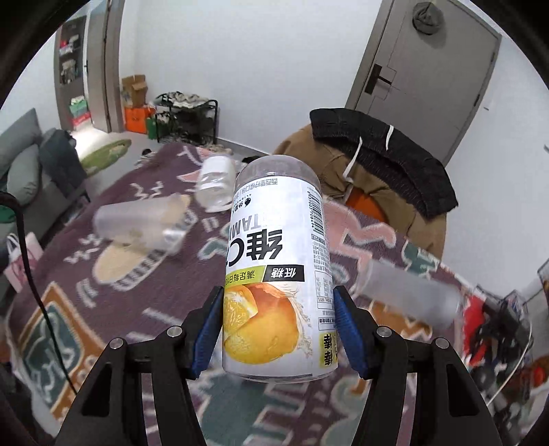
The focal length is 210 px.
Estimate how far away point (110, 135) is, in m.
1.807
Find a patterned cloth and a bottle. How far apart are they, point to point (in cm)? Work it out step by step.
Patterned cloth: pixel (102, 291), depth ≈ 22.3 cm
Bottle: pixel (279, 315), depth ≈ 8.4 cm
Offset in the image plane ≈ 26.5 cm
Depth offset = 22.3 - 8.4 = 13.9 cm
Distance = sqrt(offset in the image plane^2 + depth offset^2) = sqrt(26.5^2 + 13.9^2) = 29.9 cm
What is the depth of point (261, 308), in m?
0.086
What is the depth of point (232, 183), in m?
0.350
